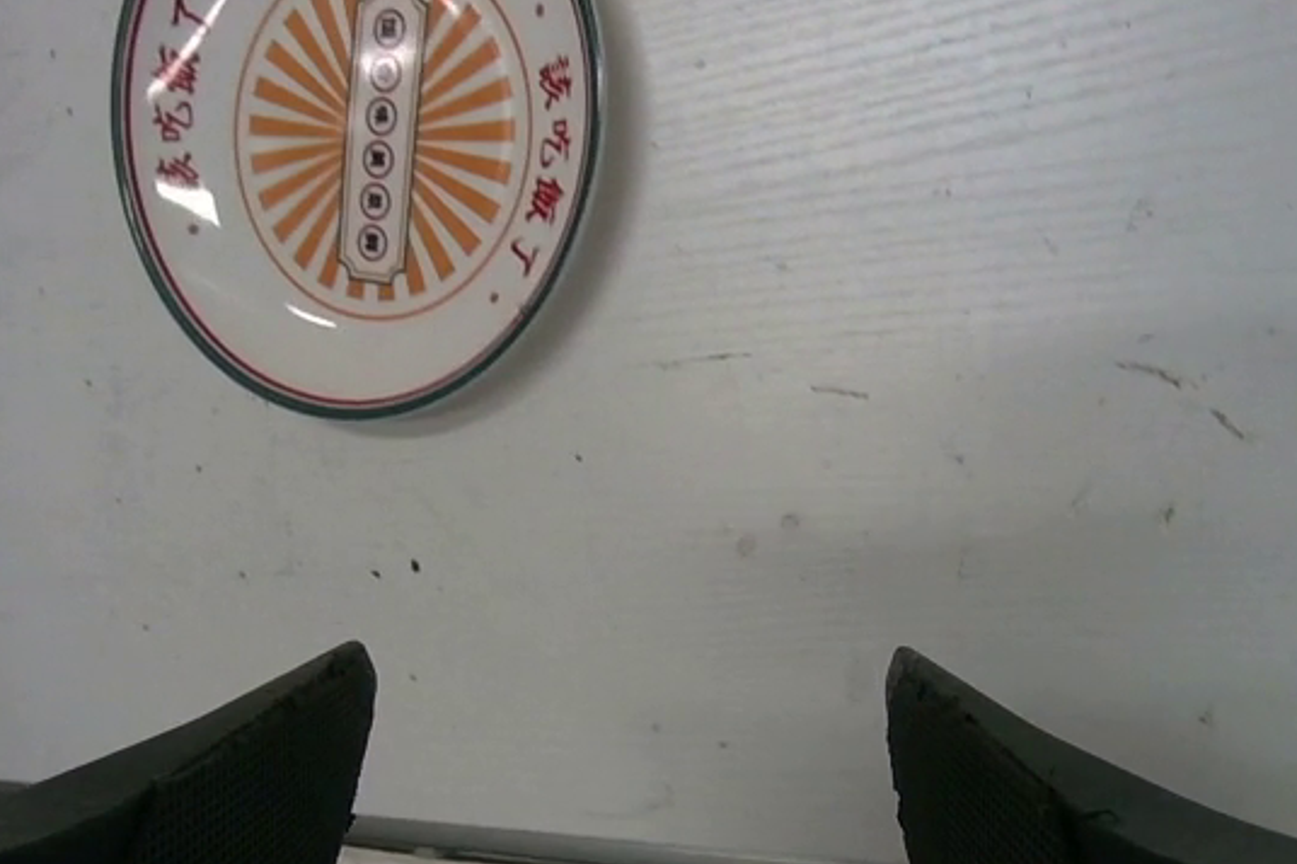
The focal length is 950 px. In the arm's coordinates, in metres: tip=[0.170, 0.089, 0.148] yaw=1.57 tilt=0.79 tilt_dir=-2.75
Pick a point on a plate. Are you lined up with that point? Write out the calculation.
Plate: at (356, 148)
Where the gripper would land, going straight down: (814, 542)
Gap right in the picture ≈ -0.149 m
Gap up in the picture ≈ 0.119 m
Picture right, in the arm's axes = (cos(yaw), sin(yaw)) = (cos(1.57), sin(1.57)) = (0.001, 1.000)
Picture up, in the arm's axes = (-sin(yaw), cos(yaw)) = (-1.000, 0.001)
Move = gap right × picture right + gap up × picture up = -0.149 × (0.001, 1.000) + 0.119 × (-1.000, 0.001) = (-0.119, -0.149) m
Target = tip + move = (0.170, 0.089) + (-0.119, -0.149) = (0.051, -0.060) m
Distance to move = √((-0.119)² + (-0.149)²) = 0.191 m
Lined up (within 0.02 m)? 0.191 ≥ 0.02, so no
